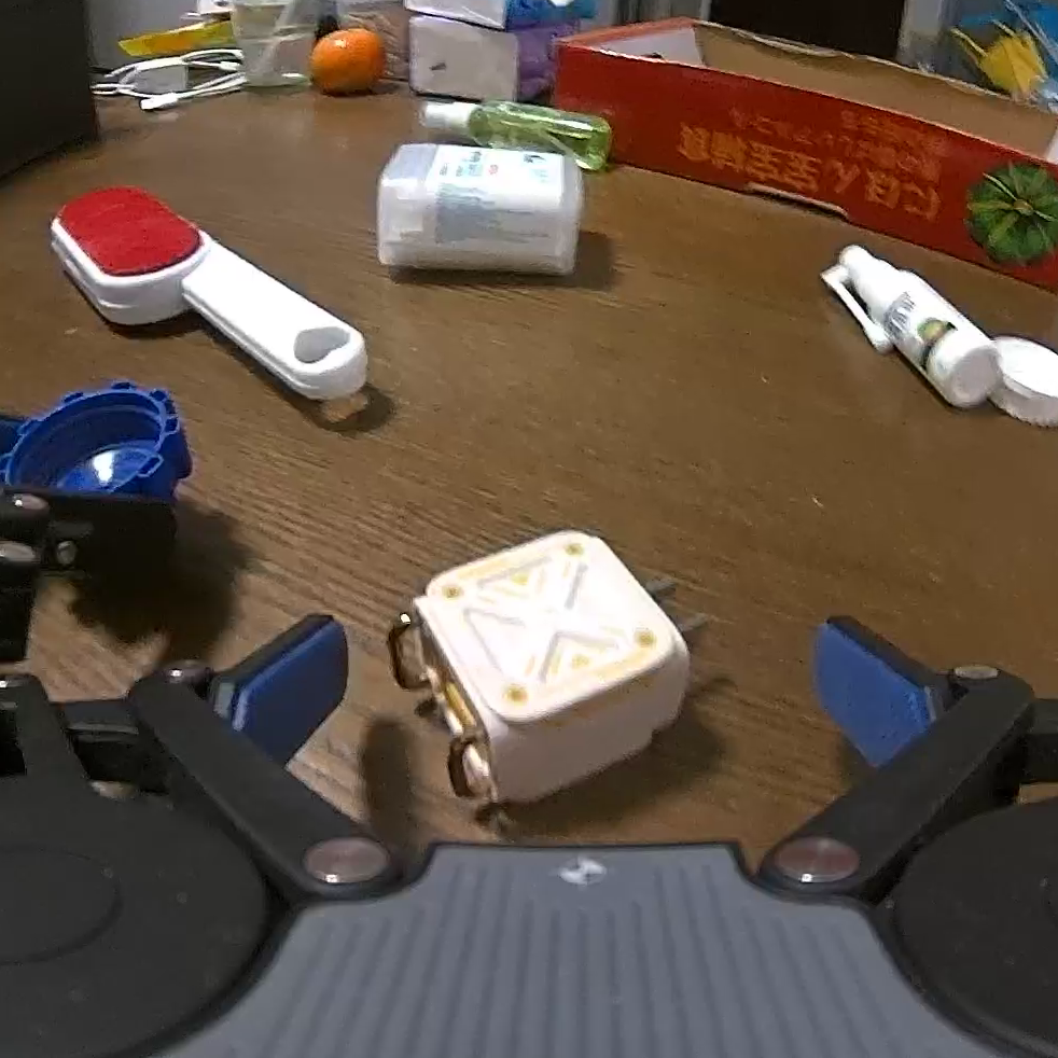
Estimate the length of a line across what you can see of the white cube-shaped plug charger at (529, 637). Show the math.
Physical span: about 4.9 cm
Edge pixels: (488, 554), (597, 772)
Span in the image = sqrt((597 - 488)^2 + (772 - 554)^2) = 244 px
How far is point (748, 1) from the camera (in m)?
4.207
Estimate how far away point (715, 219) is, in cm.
40.7
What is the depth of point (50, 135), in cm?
49.0
